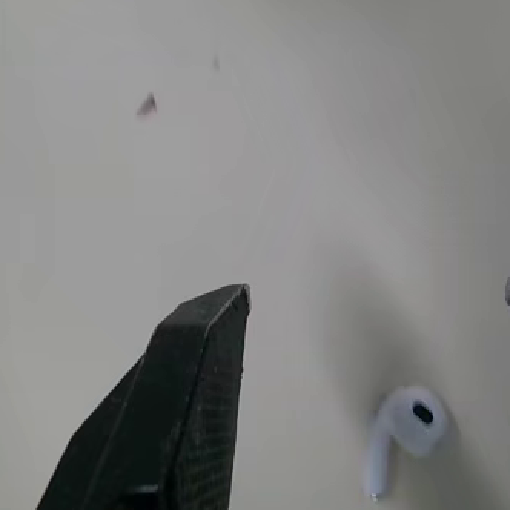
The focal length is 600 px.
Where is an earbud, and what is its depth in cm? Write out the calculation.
Location: (410, 415)
Opposite edges: (364, 469), (436, 396)
Size in the image = √((436 − 364)² + (469 − 396)²) = 103 px
Actual size ≈ 2.5 cm
Depth = focal length × actual size ÷ size in the image = 600 × 2.5 ÷ 103 = 14.6 cm
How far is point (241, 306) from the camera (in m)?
0.104
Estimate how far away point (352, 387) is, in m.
0.149
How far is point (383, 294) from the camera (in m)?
0.152
